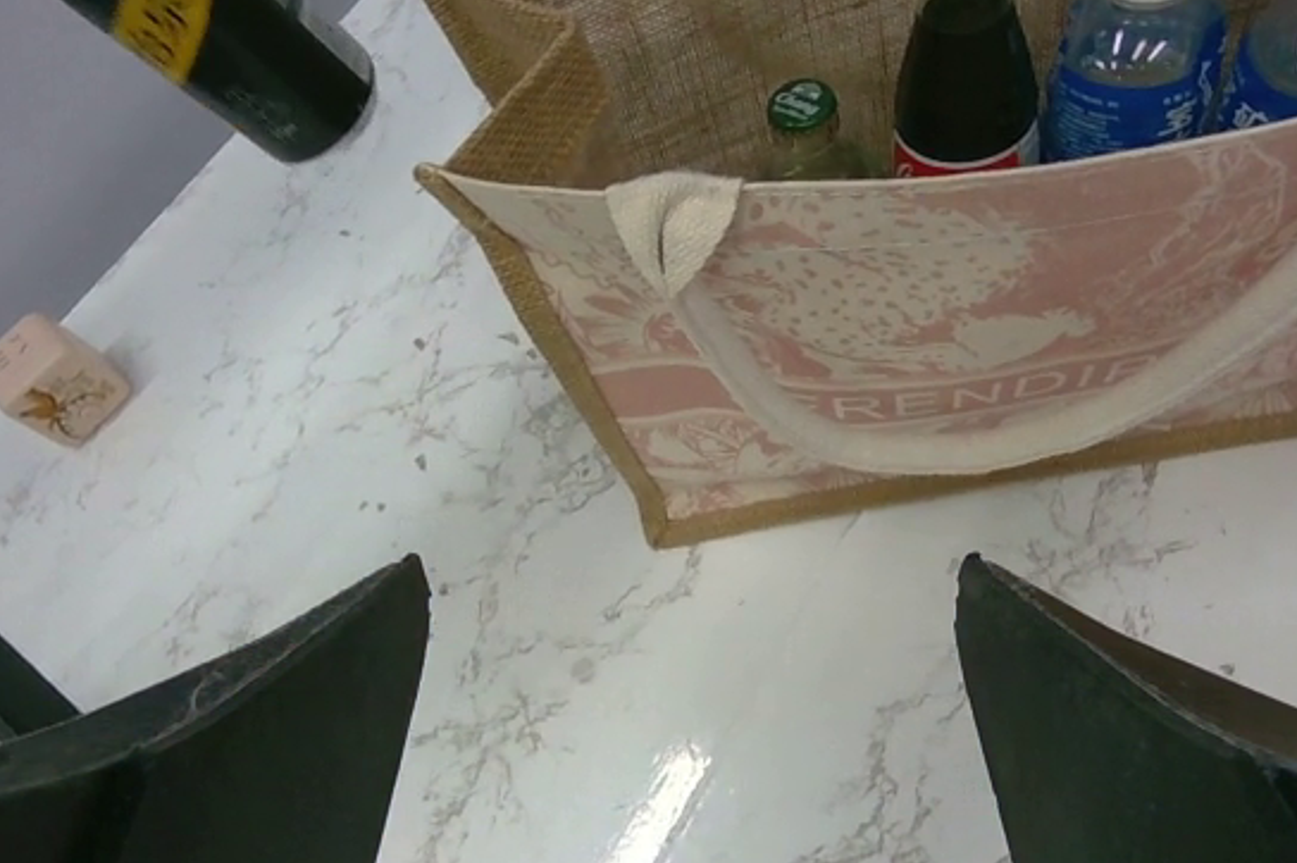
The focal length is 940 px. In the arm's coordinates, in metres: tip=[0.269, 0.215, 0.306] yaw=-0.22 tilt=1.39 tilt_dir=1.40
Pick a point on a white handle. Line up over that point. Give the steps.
White handle: at (671, 215)
Spot straight below the gripper: (861, 831)
Gap right in the image: about -0.014 m
Gap up in the image: about 0.119 m
Image right, in the arm's axes = (cos(yaw), sin(yaw)) = (cos(-0.22), sin(-0.22)) = (0.976, -0.218)
Image up, in the arm's axes = (-sin(yaw), cos(yaw)) = (0.218, 0.976)
Move = gap right * image right + gap up * image up = -0.014 * (0.976, -0.218) + 0.119 * (0.218, 0.976) = (0.012, 0.119) m
Goal = tip + move = (0.269, 0.215) + (0.012, 0.119) = (0.281, 0.334) m
Length of the move = sqrt(0.012^2 + 0.119^2) = 0.120 m
Lined up before the move (within 0.02 m)? 0.120 >= 0.02, so no
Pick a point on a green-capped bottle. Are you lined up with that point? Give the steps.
Green-capped bottle: at (809, 148)
Spot straight below the gripper: (861, 831)
Gap right in the image: about 0.017 m, after correcting for the viewing angle (in raw pixels, the point is left of the landing spot)
Gap up in the image: about 0.228 m
Image right, in the arm's axes = (cos(yaw), sin(yaw)) = (cos(-0.22), sin(-0.22)) = (0.976, -0.218)
Image up, in the arm's axes = (-sin(yaw), cos(yaw)) = (0.218, 0.976)
Move = gap right * image right + gap up * image up = 0.017 * (0.976, -0.218) + 0.228 * (0.218, 0.976) = (0.066, 0.219) m
Goal = tip + move = (0.269, 0.215) + (0.066, 0.219) = (0.335, 0.434) m
Length of the move = sqrt(0.066^2 + 0.219^2) = 0.229 m
Lined up (within 0.02 m)? 0.229 >= 0.02, so no
